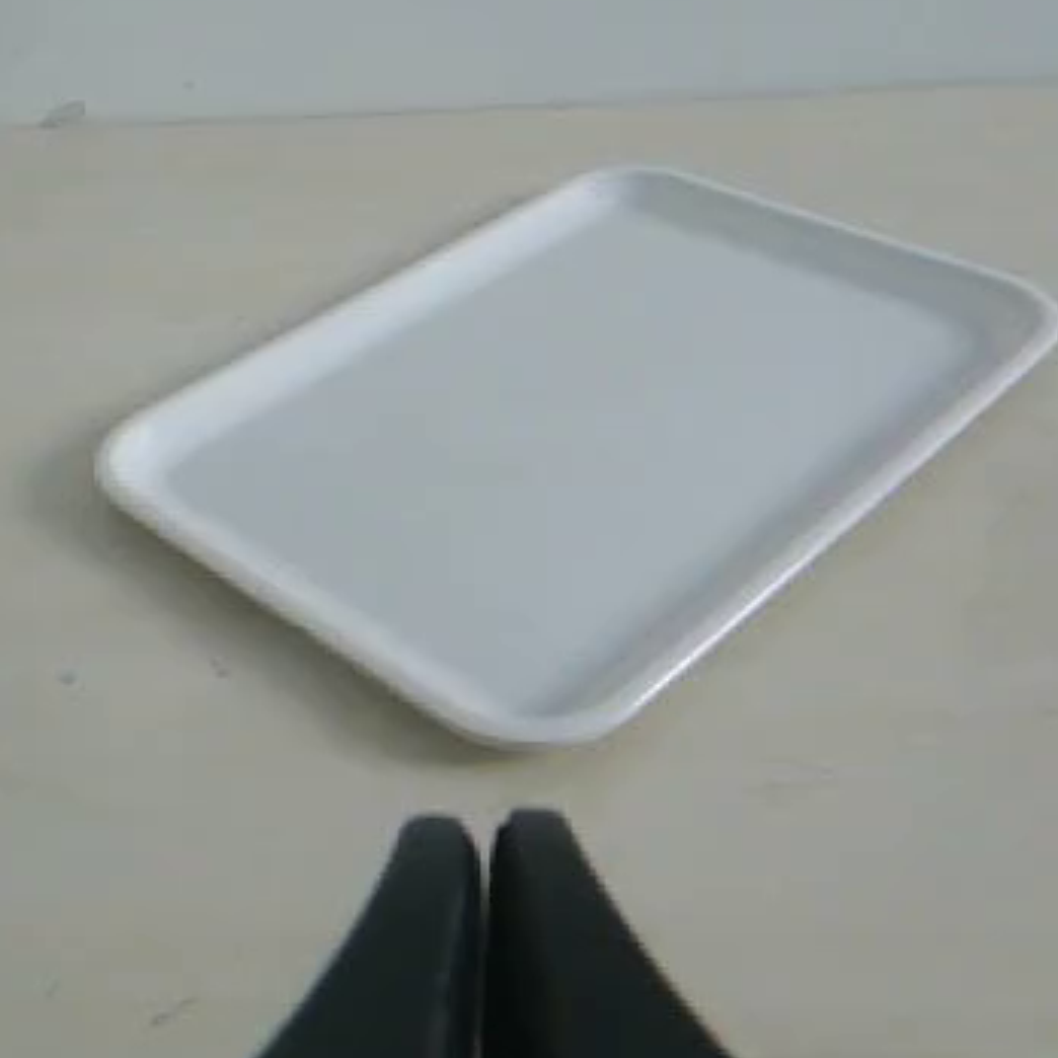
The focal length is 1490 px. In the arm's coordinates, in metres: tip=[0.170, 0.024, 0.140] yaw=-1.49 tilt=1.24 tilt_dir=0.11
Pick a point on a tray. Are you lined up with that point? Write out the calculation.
Tray: pixel (576, 448)
Going straight down, the gripper lands: below the image
Error right in the image ≈ 0.013 m
Error up in the image ≈ 0.282 m
Image right, in the arm's axes = (cos(yaw), sin(yaw)) = (cos(-1.49), sin(-1.49)) = (0.081, -0.997)
Image up, in the arm's axes = (-sin(yaw), cos(yaw)) = (0.997, 0.081)
Move = error right * image right + error up * image up = 0.013 * (0.081, -0.997) + 0.282 * (0.997, 0.081) = (0.282, 0.010) m
Target = tip + move = (0.170, 0.024) + (0.282, 0.010) = (0.452, 0.034) m
Length of the move = sqrt(0.282^2 + 0.010^2) = 0.282 m
Lined up (within 0.02 m)? 0.282 >= 0.02, so no
